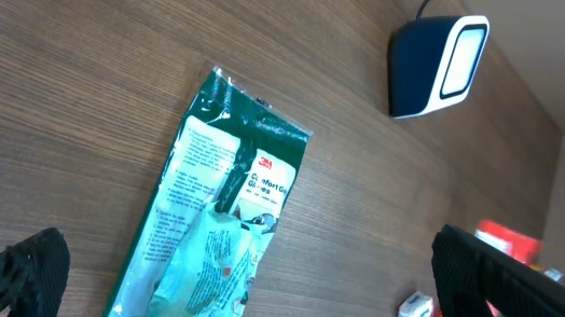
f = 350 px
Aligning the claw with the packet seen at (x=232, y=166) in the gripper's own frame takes 1.6 cm to the left and 9.3 cm down.
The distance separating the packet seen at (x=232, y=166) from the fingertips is 20.7 cm.
